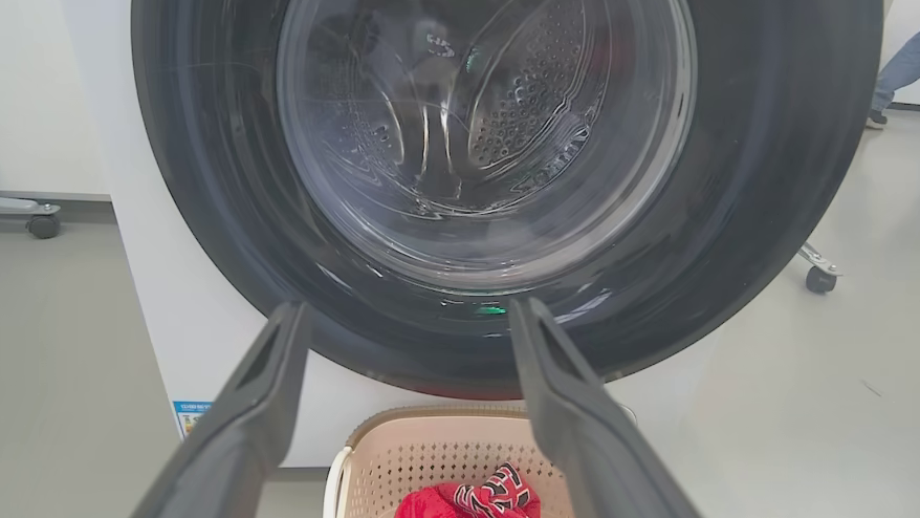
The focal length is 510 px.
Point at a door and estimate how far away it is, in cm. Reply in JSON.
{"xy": [779, 117], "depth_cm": 34.6}
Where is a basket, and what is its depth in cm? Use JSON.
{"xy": [412, 428], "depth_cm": 55.7}
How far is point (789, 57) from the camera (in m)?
0.328
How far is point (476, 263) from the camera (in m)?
0.485
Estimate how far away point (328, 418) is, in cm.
58.1
